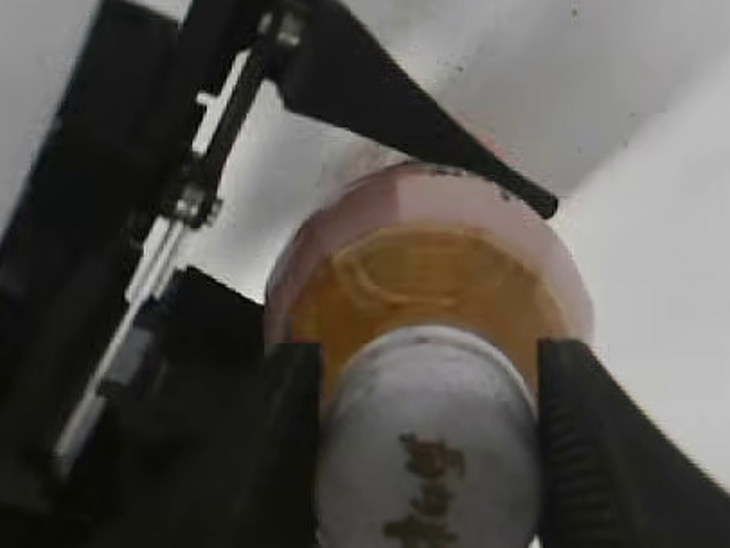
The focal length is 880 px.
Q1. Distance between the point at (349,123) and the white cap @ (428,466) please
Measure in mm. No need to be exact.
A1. 89 mm.

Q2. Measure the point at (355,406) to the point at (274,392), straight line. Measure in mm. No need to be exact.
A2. 12 mm.

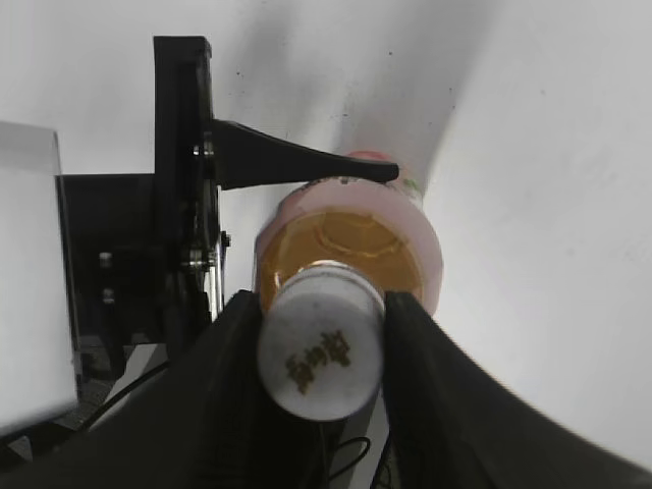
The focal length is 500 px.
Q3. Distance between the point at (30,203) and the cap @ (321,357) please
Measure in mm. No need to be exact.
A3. 72 mm.

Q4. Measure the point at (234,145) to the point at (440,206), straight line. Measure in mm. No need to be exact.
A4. 174 mm.

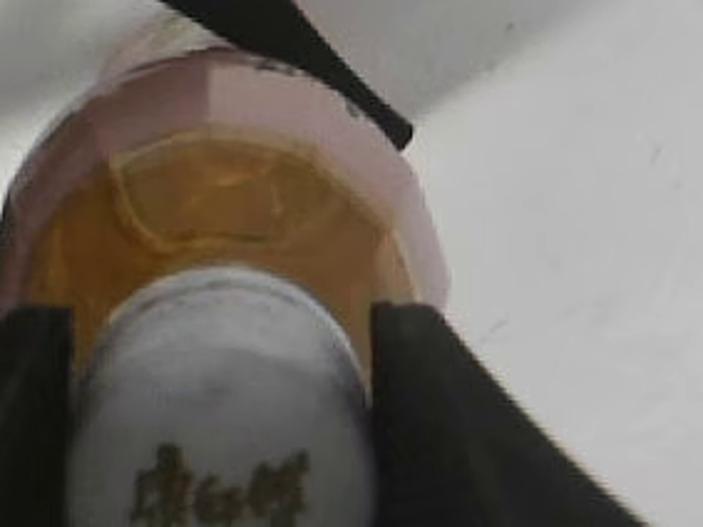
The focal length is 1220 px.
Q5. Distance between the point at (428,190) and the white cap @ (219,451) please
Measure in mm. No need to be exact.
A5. 230 mm.

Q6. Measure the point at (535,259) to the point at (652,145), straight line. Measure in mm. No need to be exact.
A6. 44 mm.

